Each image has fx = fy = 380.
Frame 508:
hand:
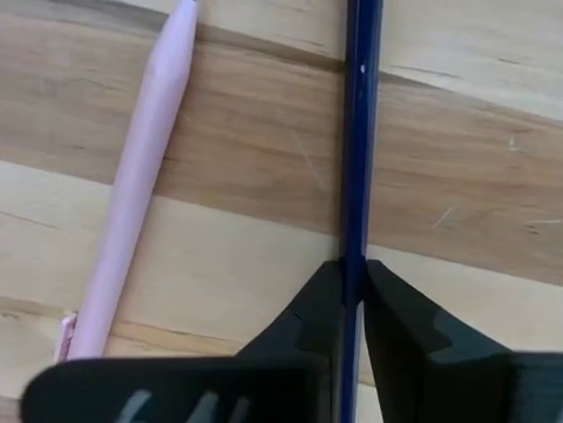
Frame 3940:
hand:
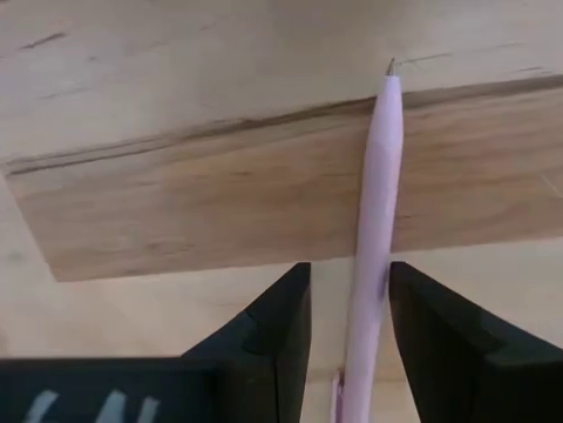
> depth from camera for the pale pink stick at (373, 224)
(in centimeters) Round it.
The pale pink stick at (373, 224) sits about 10 centimeters away.
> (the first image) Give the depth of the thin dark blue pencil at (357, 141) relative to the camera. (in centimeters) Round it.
Its depth is about 9 centimeters.
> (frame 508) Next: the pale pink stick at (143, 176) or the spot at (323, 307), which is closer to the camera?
Should be the spot at (323, 307).
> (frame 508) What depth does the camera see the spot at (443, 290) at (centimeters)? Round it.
I'd say 11 centimeters.
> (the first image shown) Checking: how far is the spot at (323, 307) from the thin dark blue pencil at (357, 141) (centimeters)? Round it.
Close to 4 centimeters.
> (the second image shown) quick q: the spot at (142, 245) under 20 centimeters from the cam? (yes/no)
Yes
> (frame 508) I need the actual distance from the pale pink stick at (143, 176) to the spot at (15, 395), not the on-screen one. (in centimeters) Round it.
Estimated: 10 centimeters.
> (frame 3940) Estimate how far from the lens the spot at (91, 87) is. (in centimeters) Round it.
10 centimeters or so.
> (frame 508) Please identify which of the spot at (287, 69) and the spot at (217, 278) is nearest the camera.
The closer one is the spot at (287, 69).
